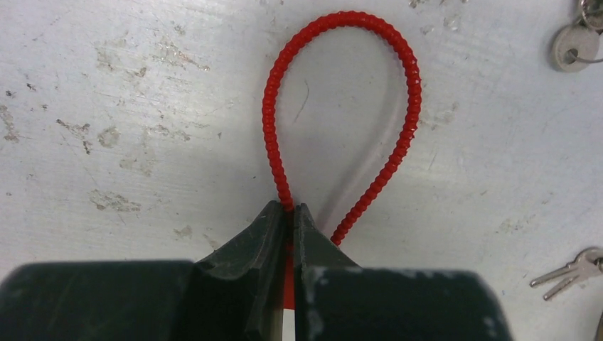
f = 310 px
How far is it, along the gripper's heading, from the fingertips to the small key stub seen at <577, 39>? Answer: 0.040 m
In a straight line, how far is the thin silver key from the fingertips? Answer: 0.180 m
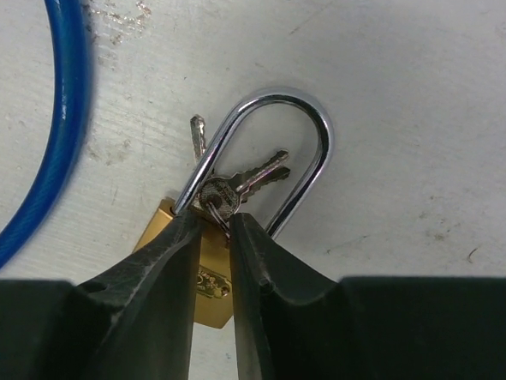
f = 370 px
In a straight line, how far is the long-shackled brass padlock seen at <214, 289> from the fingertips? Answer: 0.041 m
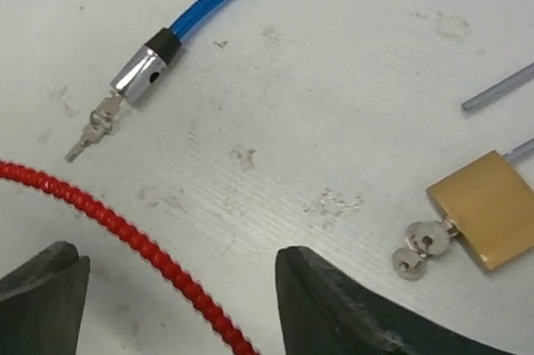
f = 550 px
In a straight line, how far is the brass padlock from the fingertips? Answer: 0.230 m
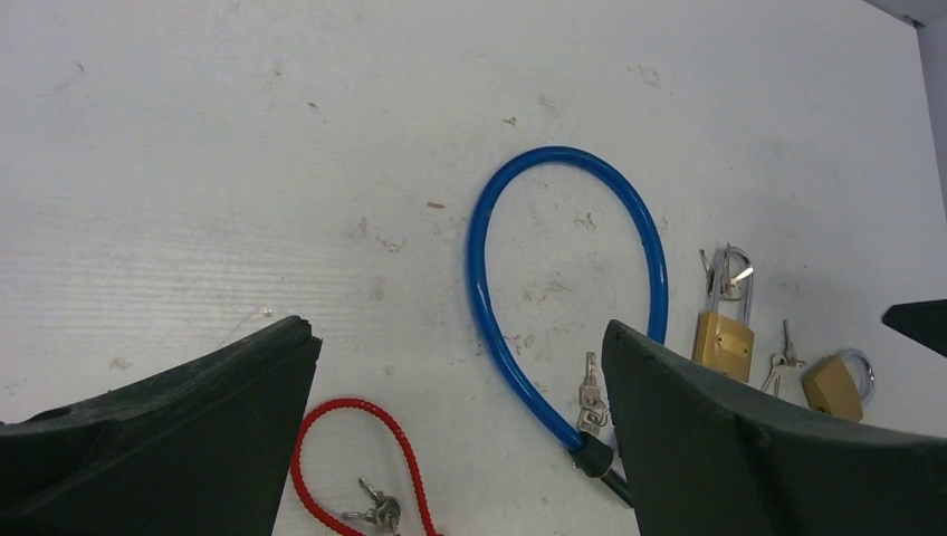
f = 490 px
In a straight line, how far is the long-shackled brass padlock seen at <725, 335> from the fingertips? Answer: 0.331 m
